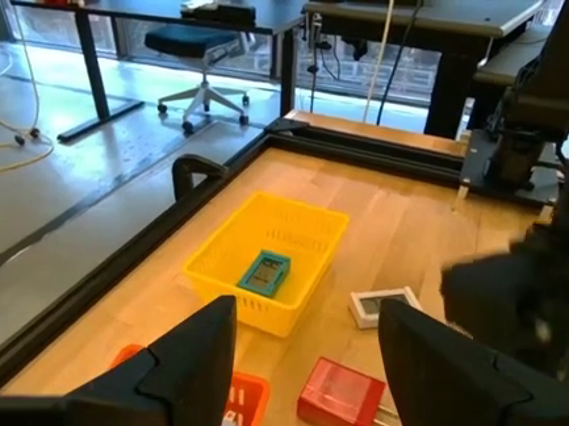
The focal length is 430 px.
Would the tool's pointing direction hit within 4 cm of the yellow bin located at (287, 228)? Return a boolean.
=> false
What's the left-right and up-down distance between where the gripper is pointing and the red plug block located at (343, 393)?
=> right: 4.7 cm, down: 16.1 cm
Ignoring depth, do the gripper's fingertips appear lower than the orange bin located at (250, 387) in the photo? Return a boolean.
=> false
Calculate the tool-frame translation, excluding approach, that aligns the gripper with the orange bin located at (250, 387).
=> left: 2.2 cm, down: 13.8 cm
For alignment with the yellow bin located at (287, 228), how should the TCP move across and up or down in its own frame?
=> right: 1.2 cm, down: 9.7 cm
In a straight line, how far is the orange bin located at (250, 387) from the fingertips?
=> 20.1 cm
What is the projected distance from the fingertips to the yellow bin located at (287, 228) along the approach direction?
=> 36.7 cm
